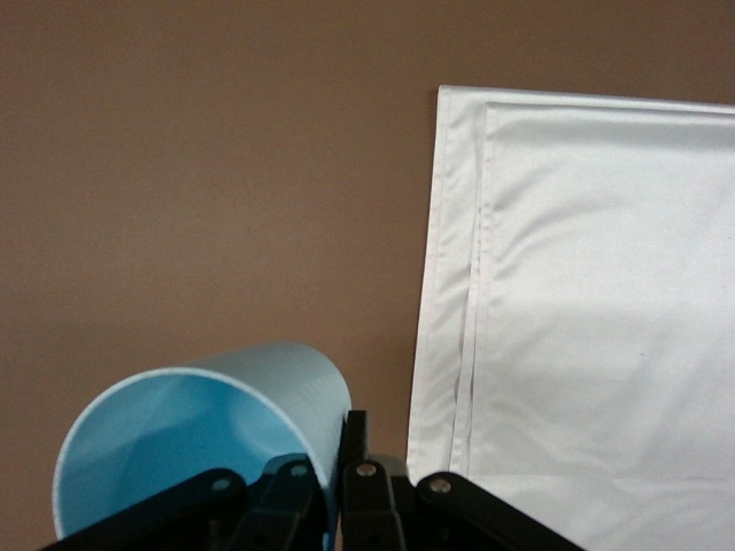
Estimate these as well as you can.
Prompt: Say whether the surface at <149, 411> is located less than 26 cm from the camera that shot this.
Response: Yep.

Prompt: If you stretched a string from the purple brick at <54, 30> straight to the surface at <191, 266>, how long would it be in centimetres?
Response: No purple brick in view, so I can't say.

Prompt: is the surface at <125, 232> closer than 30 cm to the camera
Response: Nope.

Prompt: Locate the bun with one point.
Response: I don't see any bun in this image.

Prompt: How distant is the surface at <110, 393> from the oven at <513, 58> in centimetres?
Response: I don't see the oven anywhere in the frame.

